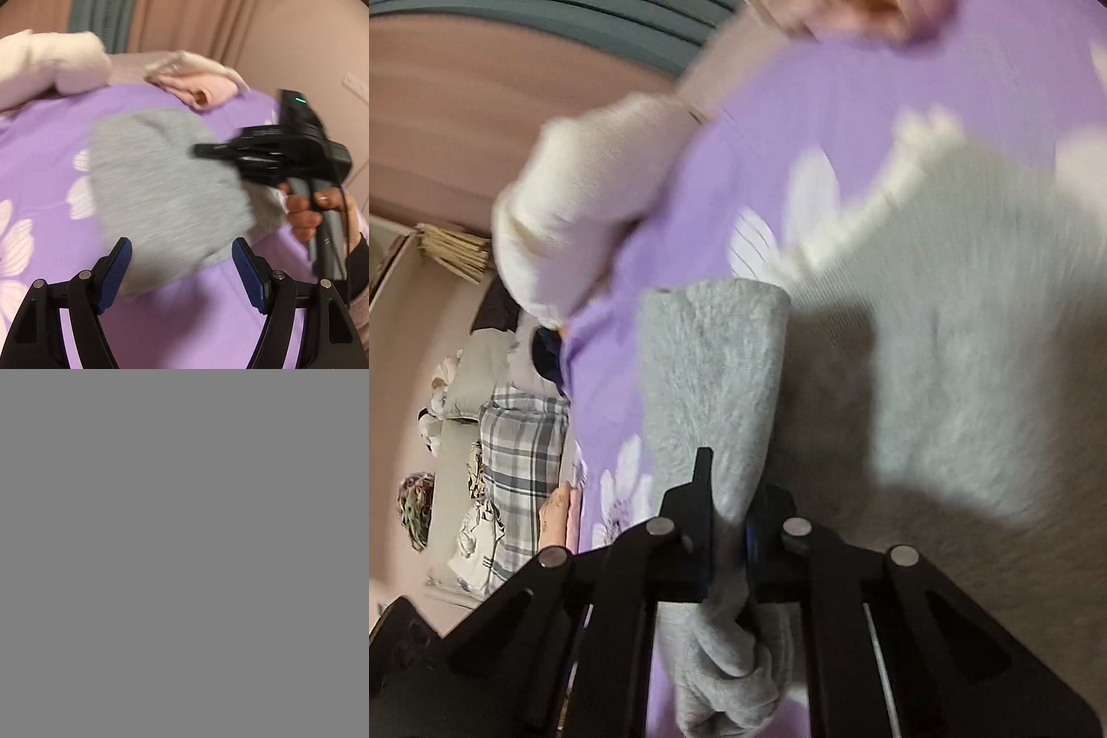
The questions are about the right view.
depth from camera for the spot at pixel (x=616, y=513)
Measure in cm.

41.0 cm.

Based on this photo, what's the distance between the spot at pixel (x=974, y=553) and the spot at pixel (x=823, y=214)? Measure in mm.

208 mm.

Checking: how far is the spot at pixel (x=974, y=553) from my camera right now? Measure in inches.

3.7 in.

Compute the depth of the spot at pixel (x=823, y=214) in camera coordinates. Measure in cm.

21.0 cm.

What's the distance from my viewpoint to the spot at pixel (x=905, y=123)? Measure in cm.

15.0 cm.

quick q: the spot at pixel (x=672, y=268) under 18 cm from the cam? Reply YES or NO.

NO.

